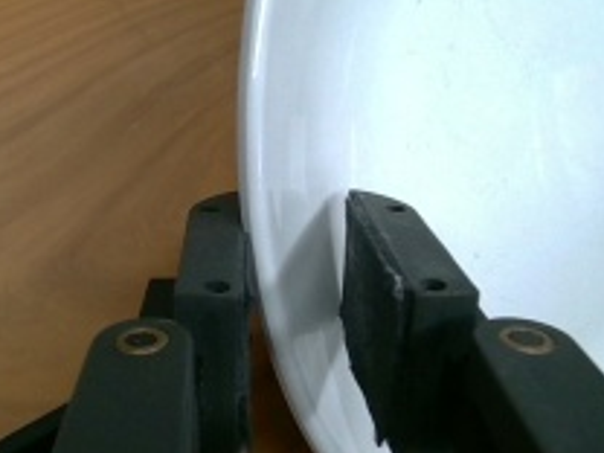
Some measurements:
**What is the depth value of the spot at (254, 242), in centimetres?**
9.7

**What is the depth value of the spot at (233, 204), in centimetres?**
10.7

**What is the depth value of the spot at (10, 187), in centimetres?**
13.4

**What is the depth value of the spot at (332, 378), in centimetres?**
10.7

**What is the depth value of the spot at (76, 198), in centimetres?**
13.9

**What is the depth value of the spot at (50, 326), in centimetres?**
12.7

